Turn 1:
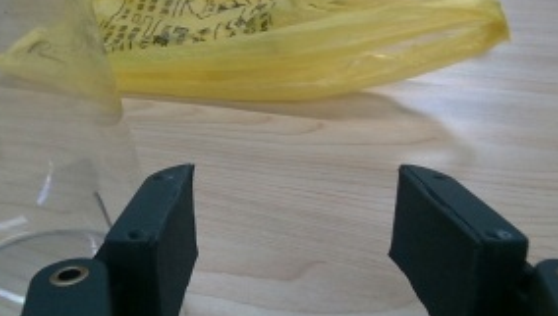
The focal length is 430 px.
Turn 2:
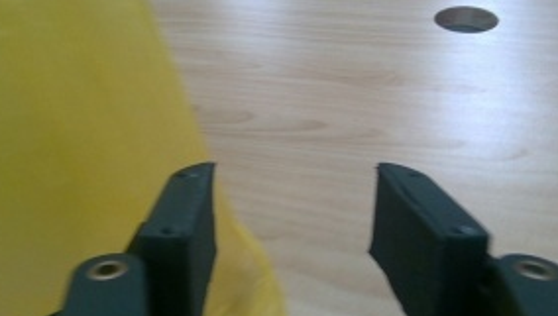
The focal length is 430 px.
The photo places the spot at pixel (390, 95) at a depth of 29.9 centimeters.
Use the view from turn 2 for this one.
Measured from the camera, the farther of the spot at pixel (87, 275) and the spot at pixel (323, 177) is the spot at pixel (323, 177).
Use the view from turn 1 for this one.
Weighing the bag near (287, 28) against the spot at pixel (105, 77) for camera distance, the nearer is the bag near (287, 28).
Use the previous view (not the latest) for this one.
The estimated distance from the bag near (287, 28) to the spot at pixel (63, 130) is 16.1 centimeters.
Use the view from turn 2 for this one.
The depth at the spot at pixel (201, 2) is 44.8 centimeters.
